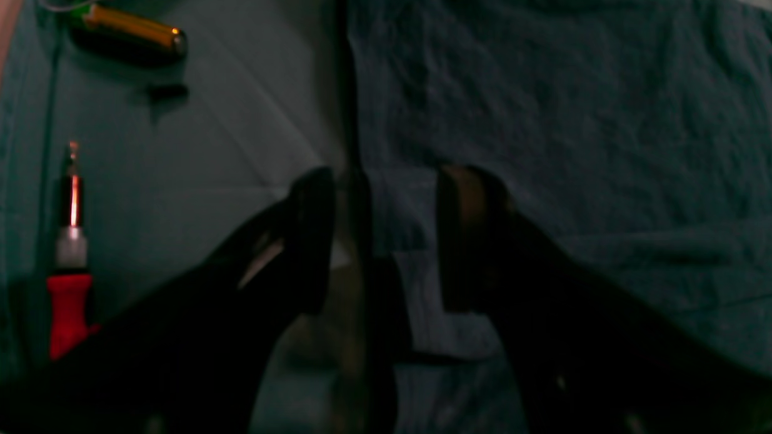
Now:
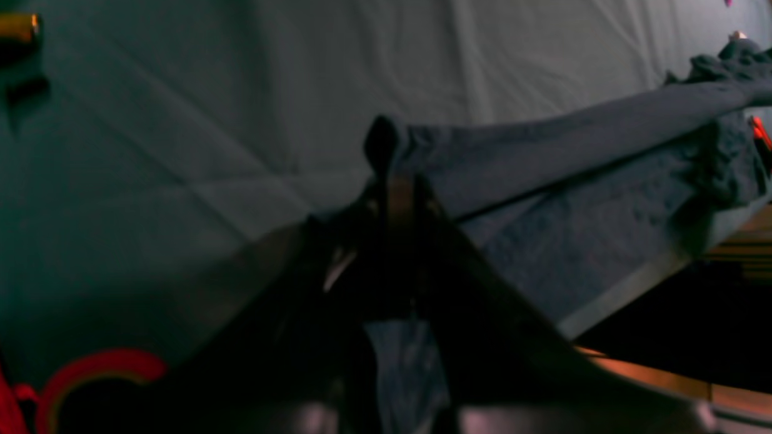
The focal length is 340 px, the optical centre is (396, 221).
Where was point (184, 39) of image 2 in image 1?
[293, 61]
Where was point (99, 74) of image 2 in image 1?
[222, 86]
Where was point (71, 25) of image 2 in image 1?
[212, 47]
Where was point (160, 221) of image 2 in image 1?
[238, 213]
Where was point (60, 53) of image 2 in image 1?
[199, 68]
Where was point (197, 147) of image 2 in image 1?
[282, 154]
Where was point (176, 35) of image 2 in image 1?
[288, 58]
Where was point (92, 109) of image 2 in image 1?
[211, 113]
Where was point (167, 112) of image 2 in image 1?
[265, 122]
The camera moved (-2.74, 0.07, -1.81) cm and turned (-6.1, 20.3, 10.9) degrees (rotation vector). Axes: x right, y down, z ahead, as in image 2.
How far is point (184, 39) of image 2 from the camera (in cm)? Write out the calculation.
Same point in image 1: (293, 61)
Lens distortion: small
Without the rotation = (293, 61) rotated by (6.1, -20.3, -10.9) degrees = (81, 13)
Shift in x = 81 − 184 = -103 px
Pixels from centre = 81 − 396 = -315 px
Depth = (focal length × move right − pixels from centre × move ahead) ÷ shift = (340 × (-2.74) − (-315) × (-1.81)) ÷ (-103) = (-931.6 − 570.15) ÷ (-103) = -1501.75 ÷ (-103) = 14.6 cm
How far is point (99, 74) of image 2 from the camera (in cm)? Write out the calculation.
Same point in image 1: (222, 86)
Lens distortion: small
Without the rotation = (222, 86) rotated by (6.1, -20.3, -10.9) degrees = (-32, 51)
Shift in x = -32 − 99 = -131 px
Pixels from centre = -32 − 396 = -428 px
Depth = (focal length × move right − pixels from centre × move ahead) ÷ shift = (340 × (-2.74) − (-428) × (-1.81)) ÷ (-131) = (-931.6 − 774.68) ÷ (-131) = -1706.28 ÷ (-131) = 13.0 cm
